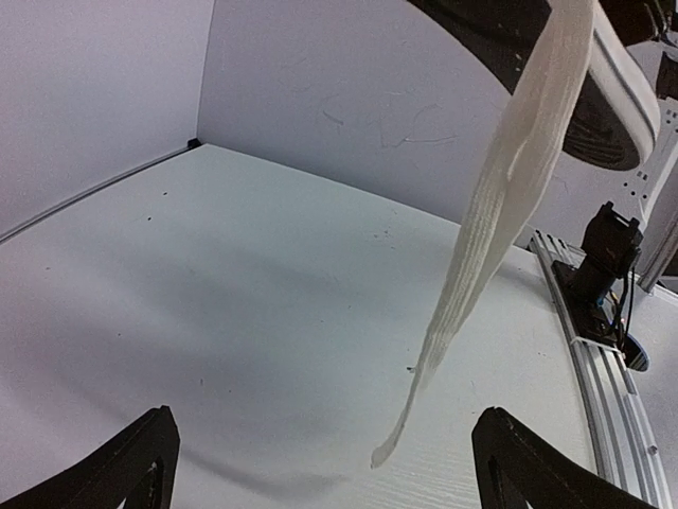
> Which is more close to camera, point [228, 273] or point [54, 378]? Reply in plain English.
Weighing point [228, 273] against point [54, 378] for camera distance, the nearer is point [54, 378].
> Looking at this photo, is point [226, 45] or point [202, 278] farther from where the picture was taken? Reply in plain English.
Of point [226, 45] and point [202, 278], the one sitting further away is point [226, 45].
> What distance is there between point [202, 278] and point [54, 378]? Reply in plain English.
Straight-line distance, point [202, 278] to point [54, 378]: 18.7 centimetres.
> how far away is point [543, 358] from the camera in this shot
Reply in plain English.
The z-distance from the camera to point [543, 358] is 36.4 centimetres.
> Are the camera and point [373, 30] less than 31 centimetres apart? Write 1 for yes and 0 for no.
0
